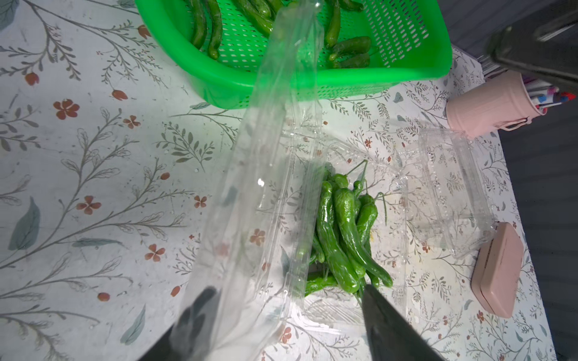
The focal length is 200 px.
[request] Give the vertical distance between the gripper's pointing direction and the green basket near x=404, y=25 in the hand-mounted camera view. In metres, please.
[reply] 0.147 up
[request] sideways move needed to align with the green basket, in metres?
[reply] 0.181 right
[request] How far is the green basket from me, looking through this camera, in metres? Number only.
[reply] 0.315
